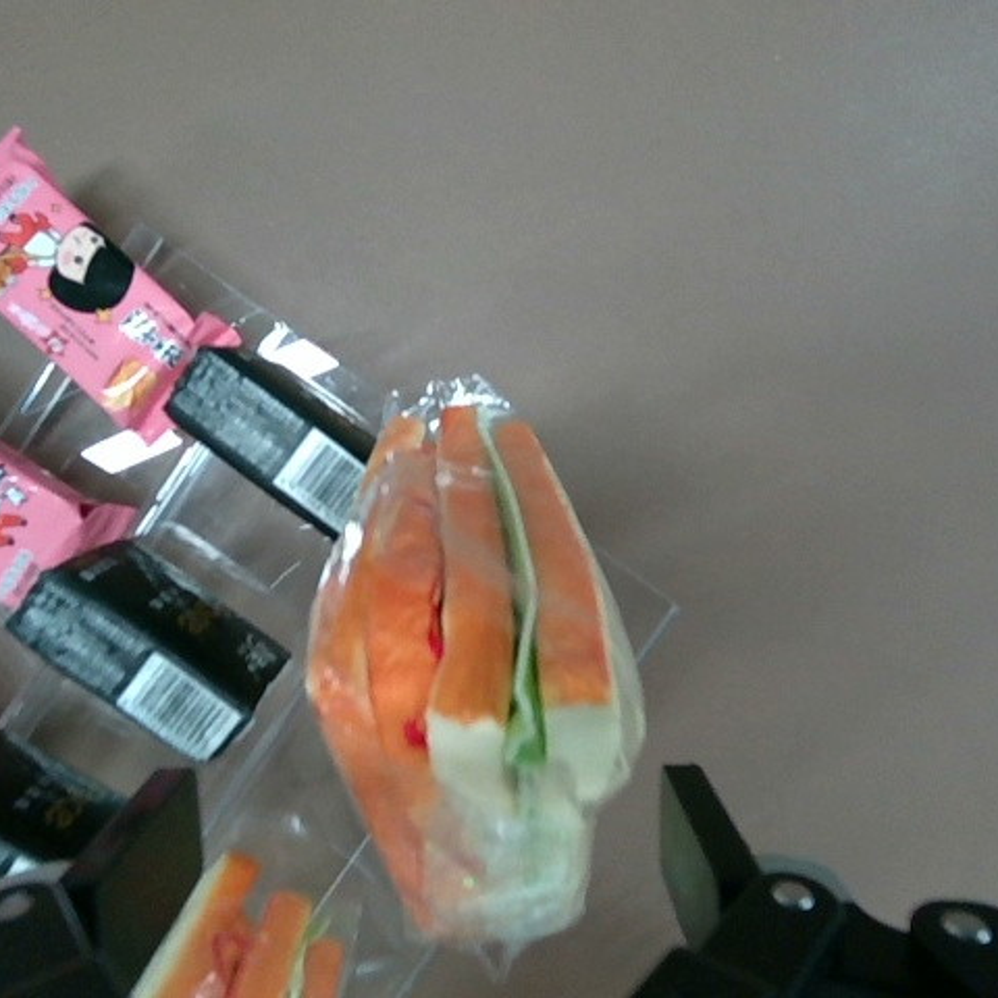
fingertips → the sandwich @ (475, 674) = 31 millimetres
